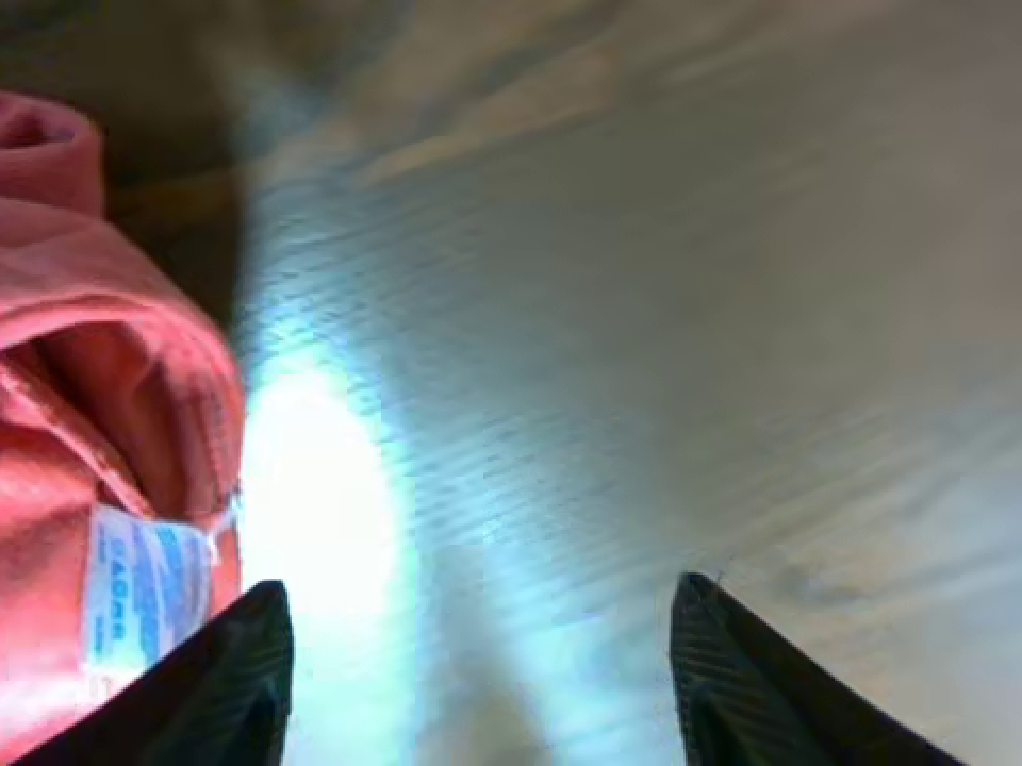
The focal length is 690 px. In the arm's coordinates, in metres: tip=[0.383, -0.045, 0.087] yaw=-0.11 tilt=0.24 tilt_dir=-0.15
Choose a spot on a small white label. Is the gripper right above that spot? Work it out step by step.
Small white label: pixel (126, 577)
Spot straight below the gripper: (391, 358)
Offset right in the image: about -0.061 m
Offset up in the image: about -0.027 m
Image right, in the arm's axes = (cos(yaw), sin(yaw)) = (cos(-0.11), sin(-0.11)) = (0.994, -0.110)
Image up, in the arm's axes = (-sin(yaw), cos(yaw)) = (0.110, 0.994)
Move = offset right * image right + offset up * image up = -0.061 * (0.994, -0.110) + (-0.027) * (0.110, 0.994) = (-0.064, -0.020) m
New position = tip + move = (0.383, -0.045) + (-0.064, -0.020) = (0.319, -0.065) m
Distance to move = sqrt((-0.064)^2 + (-0.020)^2) = 0.067 m
Lined up (within 0.02 m)? 0.067 >= 0.02, so no
